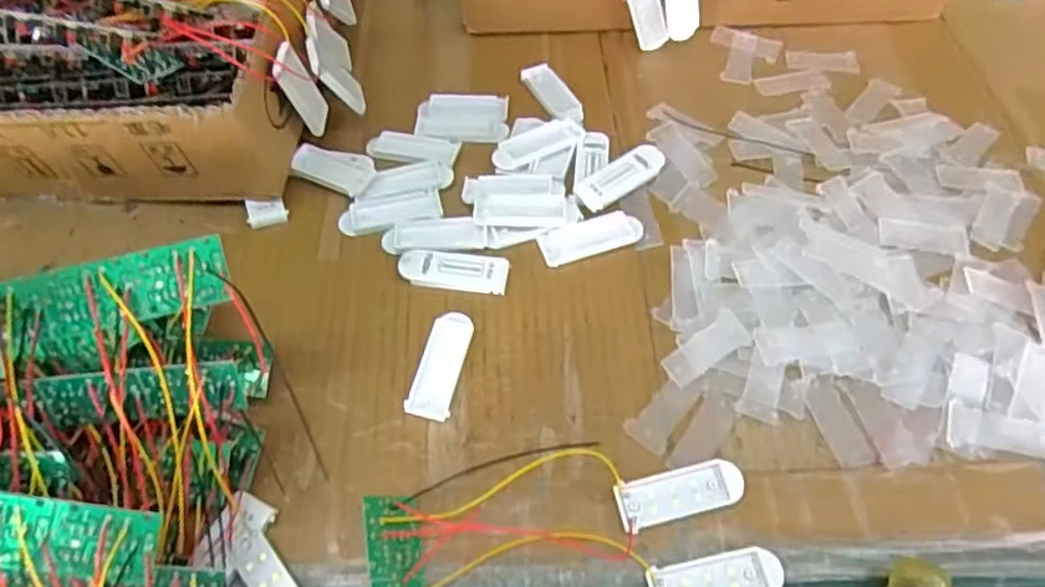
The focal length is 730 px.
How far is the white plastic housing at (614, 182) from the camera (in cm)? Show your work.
Endpoints: (580, 202), (662, 152)
Physical size ≈ 5.6 cm
Apparent size = √((662 - 580)² + (202 - 152)²) = 96 px
Depth = focal length × physical size / apparent size = 730 × 5.6 / 96 = 42.6 cm
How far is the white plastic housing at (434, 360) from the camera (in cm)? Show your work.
Endpoints: (456, 312), (424, 419)
Physical size ≈ 5.6 cm
Apparent size = √((456 - 424)² + (419 - 312)²) = 112 px
Depth = focal length × physical size / apparent size = 730 × 5.6 / 112 = 36.5 cm
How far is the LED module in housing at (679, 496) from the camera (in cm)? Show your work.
Endpoints: (618, 511), (742, 475)
Physical size ≈ 5.8 cm
Apparent size = √((742 - 618)² + (511 - 475)²) = 129 px
Depth = focal length × physical size / apparent size = 730 × 5.8 / 129 = 32.8 cm
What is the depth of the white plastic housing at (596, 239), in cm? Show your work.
Endpoints: (540, 252), (641, 222)
Physical size ≈ 5.8 cm
Apparent size = √((641 - 540)² + (252 - 222)²) = 105 px
Depth = focal length × physical size / apparent size = 730 × 5.8 / 105 = 40.3 cm
